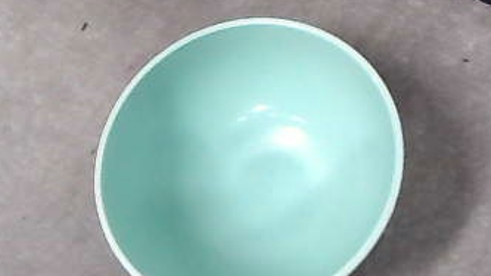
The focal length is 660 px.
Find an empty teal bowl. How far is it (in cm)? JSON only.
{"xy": [252, 164], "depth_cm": 30.3}
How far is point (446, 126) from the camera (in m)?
0.28
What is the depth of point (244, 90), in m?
0.29
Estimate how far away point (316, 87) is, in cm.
28.1
